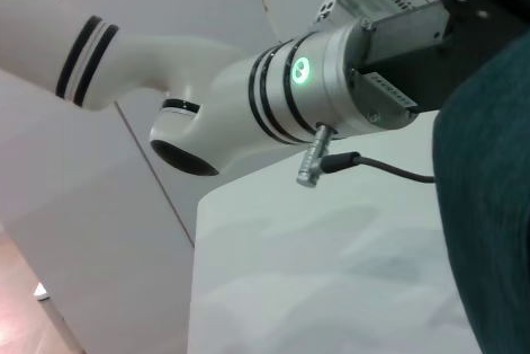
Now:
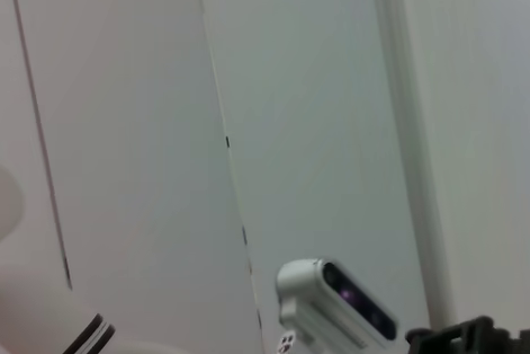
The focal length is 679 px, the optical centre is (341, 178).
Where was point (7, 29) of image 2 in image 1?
out of view
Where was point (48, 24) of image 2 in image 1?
out of view
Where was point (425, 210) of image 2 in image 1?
out of view
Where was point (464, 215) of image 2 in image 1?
out of view
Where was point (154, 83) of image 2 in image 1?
out of view
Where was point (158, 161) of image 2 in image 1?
out of view
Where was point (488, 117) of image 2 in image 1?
out of view
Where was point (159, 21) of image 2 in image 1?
out of view
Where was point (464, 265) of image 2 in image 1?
out of view
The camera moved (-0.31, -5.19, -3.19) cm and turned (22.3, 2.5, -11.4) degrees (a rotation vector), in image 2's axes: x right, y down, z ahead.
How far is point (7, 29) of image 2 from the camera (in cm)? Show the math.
Match in image 1: out of view, so can't triangulate
Estimated depth ≈ 143.9 cm
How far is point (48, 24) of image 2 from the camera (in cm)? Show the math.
Match in image 1: out of view, so can't triangulate
Estimated depth ≈ 142.3 cm
